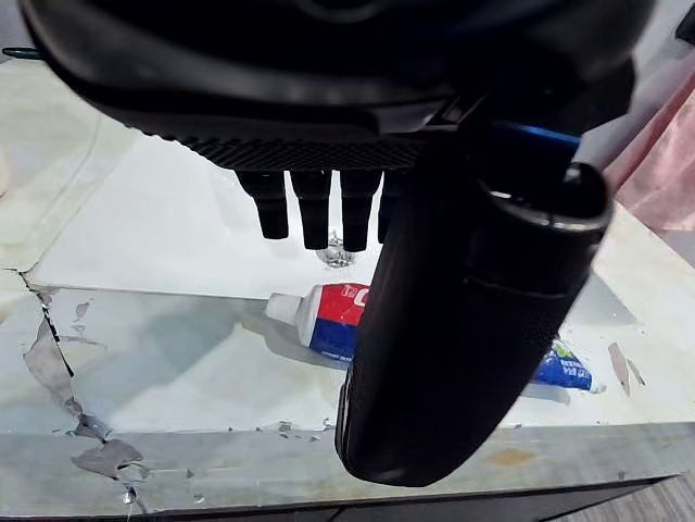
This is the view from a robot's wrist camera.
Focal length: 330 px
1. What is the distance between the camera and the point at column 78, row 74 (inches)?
1.7 in
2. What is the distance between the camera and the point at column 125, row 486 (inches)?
7.7 in
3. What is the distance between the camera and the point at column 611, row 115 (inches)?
2.2 in
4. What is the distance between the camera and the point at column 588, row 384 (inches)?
7.8 in
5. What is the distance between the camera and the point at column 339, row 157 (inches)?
2.7 in
